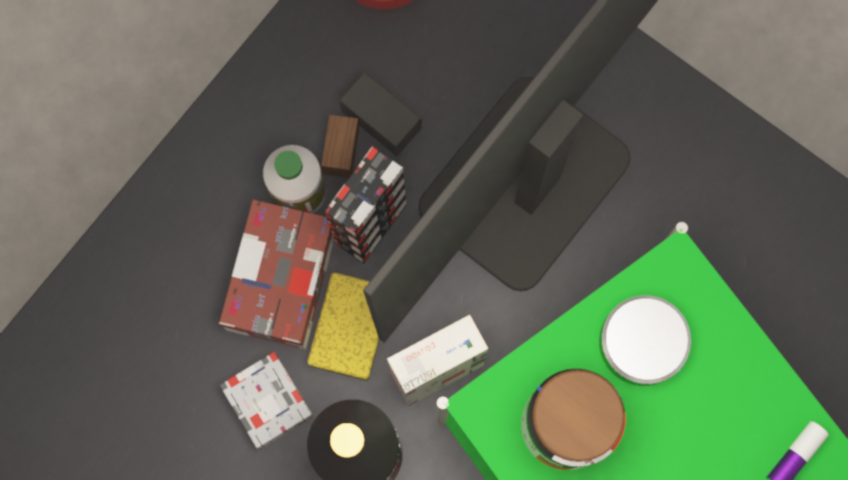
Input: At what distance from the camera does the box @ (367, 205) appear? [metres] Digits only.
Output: 1.47
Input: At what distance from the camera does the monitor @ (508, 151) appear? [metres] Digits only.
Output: 1.31
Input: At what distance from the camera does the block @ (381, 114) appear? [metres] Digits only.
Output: 1.63
